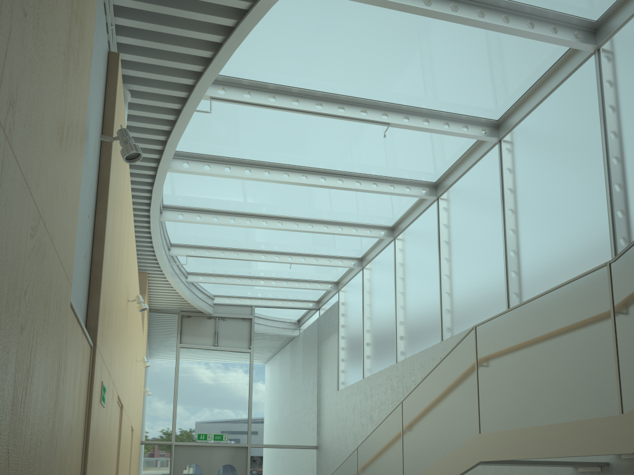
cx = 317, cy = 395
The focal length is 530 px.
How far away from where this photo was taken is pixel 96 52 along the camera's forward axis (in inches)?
121

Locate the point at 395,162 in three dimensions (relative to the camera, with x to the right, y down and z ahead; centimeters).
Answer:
(123, -361, 817)

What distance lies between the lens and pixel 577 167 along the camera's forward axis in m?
5.90

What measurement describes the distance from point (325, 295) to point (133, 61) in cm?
979

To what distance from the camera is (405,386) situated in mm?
9661

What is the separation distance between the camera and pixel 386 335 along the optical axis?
1068cm

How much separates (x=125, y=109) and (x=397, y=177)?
15.2 ft

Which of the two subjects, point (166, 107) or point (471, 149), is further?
point (471, 149)

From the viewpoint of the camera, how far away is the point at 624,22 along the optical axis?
5369 millimetres

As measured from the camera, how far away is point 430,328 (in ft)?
29.3

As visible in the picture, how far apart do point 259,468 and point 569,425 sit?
11.2 meters

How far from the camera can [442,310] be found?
28.1ft

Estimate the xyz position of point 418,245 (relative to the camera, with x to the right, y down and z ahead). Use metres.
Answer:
(1.85, -2.70, 9.53)

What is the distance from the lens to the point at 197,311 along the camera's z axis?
1433cm

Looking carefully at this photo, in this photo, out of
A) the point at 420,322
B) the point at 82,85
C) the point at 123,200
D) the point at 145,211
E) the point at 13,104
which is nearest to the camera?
the point at 13,104

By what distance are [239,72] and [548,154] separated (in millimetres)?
3799

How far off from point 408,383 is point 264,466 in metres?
6.03

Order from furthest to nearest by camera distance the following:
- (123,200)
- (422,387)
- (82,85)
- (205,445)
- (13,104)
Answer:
(205,445) → (422,387) → (123,200) → (82,85) → (13,104)

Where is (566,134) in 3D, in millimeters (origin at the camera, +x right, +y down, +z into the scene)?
(2893, -3017, 6091)

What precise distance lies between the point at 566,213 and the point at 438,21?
2.47 meters

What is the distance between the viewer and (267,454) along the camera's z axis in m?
14.3

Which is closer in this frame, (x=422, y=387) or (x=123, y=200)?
(x=123, y=200)

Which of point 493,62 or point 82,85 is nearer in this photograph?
point 82,85
